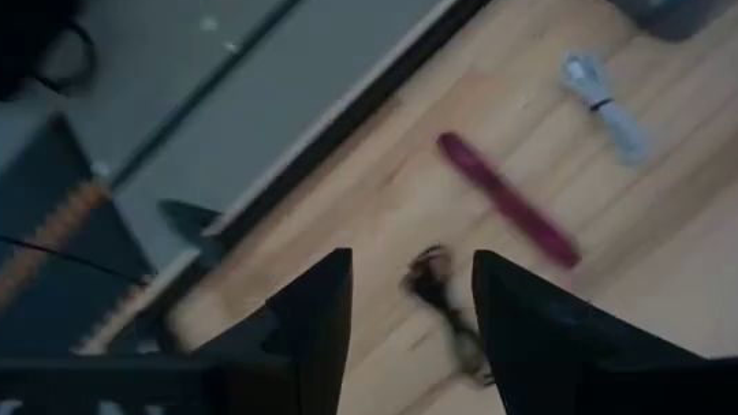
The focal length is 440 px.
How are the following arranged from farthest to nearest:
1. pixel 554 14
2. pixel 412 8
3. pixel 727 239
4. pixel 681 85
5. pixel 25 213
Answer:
pixel 25 213
pixel 412 8
pixel 554 14
pixel 681 85
pixel 727 239

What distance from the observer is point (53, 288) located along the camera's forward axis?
1758 millimetres

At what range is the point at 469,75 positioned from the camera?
44.2 cm

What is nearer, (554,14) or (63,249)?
(554,14)

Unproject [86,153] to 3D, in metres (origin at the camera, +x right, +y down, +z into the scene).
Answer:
(-1.180, -0.226, 1.857)

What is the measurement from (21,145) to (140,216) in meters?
0.85

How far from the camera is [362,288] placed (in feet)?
1.43

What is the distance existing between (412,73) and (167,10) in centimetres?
181.7

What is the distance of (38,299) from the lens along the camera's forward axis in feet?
5.81

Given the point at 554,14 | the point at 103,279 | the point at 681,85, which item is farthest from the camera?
the point at 103,279

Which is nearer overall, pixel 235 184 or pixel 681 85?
pixel 681 85

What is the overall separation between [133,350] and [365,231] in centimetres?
28.8

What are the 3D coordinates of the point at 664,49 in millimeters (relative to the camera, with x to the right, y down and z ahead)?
(265, -142, 384)

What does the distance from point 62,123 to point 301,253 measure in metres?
2.00

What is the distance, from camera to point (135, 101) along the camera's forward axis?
1.82 metres

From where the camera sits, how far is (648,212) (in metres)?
0.36

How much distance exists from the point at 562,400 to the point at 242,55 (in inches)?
70.79

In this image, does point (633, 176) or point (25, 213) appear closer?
point (633, 176)

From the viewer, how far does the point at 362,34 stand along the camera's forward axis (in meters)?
1.52

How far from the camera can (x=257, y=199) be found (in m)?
0.48

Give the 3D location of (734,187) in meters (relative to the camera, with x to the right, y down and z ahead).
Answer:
(0.295, -0.016, 0.347)

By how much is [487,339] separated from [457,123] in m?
0.36

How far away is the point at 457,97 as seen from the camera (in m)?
0.44
